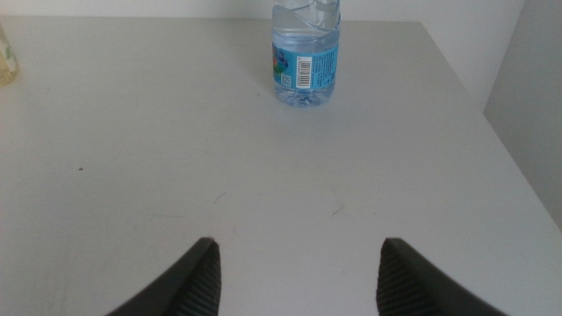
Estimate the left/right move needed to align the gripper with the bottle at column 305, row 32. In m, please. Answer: 0.014 meters right.
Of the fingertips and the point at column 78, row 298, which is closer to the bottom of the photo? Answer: The point at column 78, row 298.
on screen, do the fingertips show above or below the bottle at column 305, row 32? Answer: Below.
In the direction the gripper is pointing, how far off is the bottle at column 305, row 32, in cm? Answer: 28.1 centimeters.
